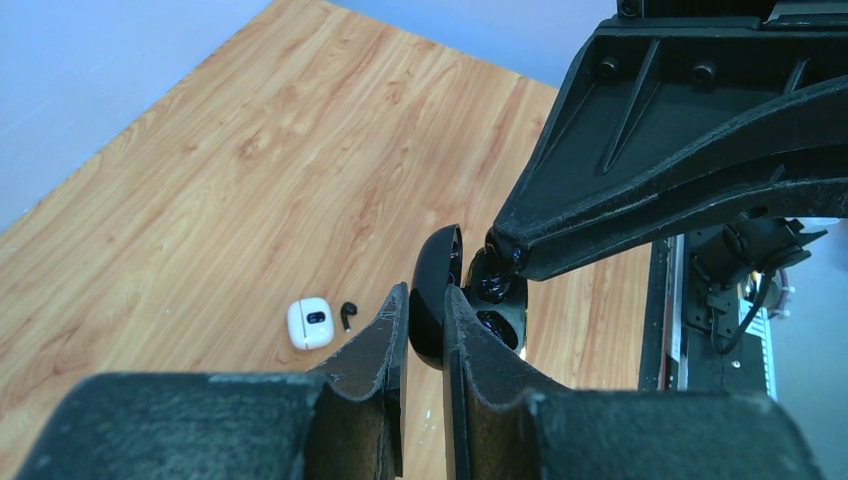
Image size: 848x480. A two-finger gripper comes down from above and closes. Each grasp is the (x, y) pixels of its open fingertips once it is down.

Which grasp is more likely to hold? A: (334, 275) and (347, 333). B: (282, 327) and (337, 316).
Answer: B

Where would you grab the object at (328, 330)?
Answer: [[279, 334], [342, 319]]

